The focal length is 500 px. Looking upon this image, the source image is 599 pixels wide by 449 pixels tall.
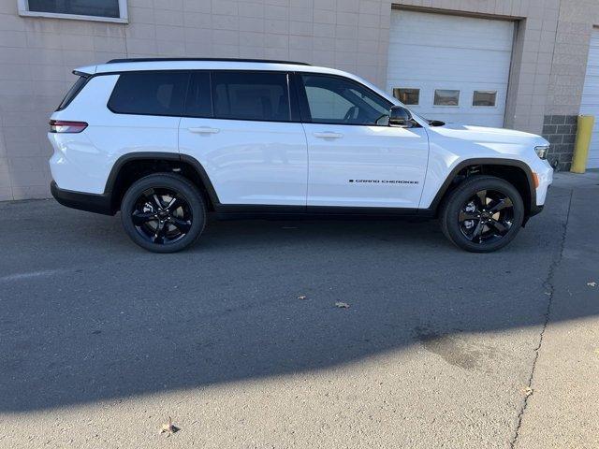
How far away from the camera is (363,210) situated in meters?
5.28

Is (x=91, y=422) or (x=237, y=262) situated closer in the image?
(x=91, y=422)

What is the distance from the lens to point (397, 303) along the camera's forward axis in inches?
163

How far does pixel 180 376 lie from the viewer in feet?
10.1

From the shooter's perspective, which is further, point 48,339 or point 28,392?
point 48,339

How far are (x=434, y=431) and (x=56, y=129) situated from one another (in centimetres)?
440

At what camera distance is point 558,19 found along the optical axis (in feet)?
35.4

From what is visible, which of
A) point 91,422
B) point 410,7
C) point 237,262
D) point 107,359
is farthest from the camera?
point 410,7

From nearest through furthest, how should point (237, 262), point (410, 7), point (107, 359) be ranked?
point (107, 359), point (237, 262), point (410, 7)

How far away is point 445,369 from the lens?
3205mm

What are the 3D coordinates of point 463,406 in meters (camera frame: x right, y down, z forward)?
(0.94, 1.04, 2.84)

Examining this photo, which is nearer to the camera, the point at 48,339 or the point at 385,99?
the point at 48,339

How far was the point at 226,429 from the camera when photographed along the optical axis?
2619 millimetres

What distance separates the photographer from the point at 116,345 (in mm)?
3410

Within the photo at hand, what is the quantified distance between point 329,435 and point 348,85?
3.66m

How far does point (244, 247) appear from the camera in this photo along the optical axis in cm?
555

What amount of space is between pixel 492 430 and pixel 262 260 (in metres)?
2.95

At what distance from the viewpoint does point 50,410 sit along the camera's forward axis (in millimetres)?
2740

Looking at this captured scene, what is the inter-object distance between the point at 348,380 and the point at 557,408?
119 centimetres

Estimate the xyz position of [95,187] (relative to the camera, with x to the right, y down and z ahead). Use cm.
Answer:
(-205, -37, 502)

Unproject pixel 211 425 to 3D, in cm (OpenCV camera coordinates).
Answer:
(-47, 107, 265)

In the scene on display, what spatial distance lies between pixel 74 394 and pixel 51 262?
8.32 ft

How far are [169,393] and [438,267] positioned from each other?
3063 millimetres
